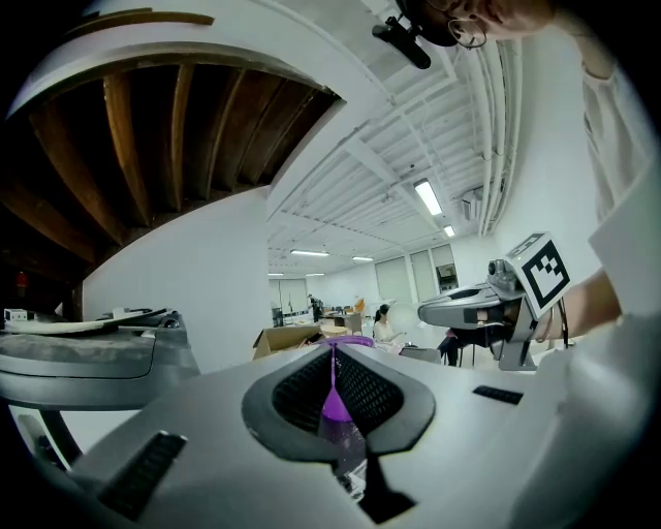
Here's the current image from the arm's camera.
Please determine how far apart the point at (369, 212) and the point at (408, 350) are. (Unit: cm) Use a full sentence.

distance from the point at (369, 212) to the point at (408, 350) is roughly 258.7 cm

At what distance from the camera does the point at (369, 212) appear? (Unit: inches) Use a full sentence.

Looking through the camera, the point at (369, 212) is about 108.6 in away.

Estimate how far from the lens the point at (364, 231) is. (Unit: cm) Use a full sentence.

In this image, the depth of the point at (364, 231) is roughly 367.0 cm.

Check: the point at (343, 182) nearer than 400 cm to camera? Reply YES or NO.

YES

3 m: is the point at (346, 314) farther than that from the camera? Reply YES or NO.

YES

